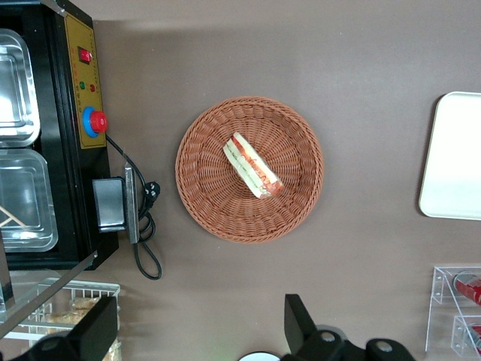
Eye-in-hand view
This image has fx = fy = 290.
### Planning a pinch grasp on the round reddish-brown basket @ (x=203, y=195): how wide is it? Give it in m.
0.292 meters

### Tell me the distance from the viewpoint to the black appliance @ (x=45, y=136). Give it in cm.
49.3 centimeters

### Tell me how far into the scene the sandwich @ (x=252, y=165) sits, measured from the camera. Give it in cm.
57.0 centimeters

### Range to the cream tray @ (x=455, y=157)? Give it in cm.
61.4 centimeters

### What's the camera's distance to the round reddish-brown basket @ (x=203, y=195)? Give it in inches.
24.5 inches

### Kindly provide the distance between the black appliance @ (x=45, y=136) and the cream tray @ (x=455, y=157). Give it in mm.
797 millimeters

